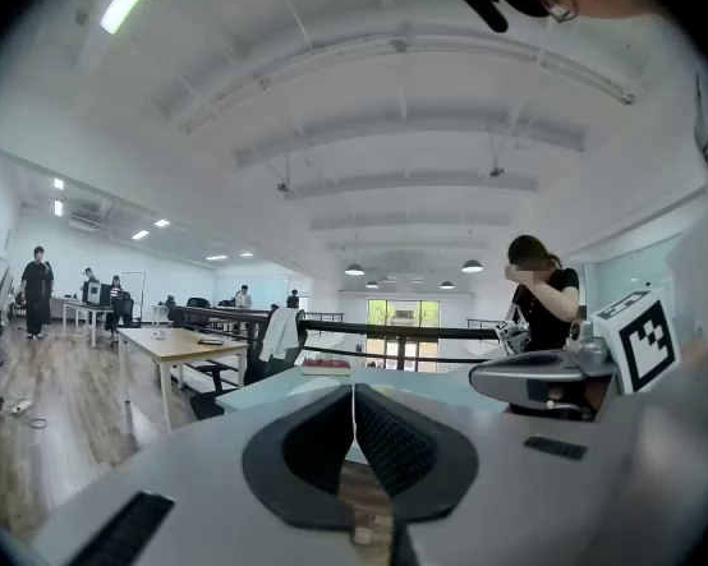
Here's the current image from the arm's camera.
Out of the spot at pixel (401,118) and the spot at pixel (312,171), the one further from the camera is the spot at pixel (312,171).
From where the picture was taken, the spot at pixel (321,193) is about 13.2 feet away.
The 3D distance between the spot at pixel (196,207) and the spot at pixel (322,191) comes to 8.3 feet.
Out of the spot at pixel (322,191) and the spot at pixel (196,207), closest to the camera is the spot at pixel (196,207).
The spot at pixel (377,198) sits 14.6 feet from the camera.
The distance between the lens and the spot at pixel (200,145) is 7.3 feet.
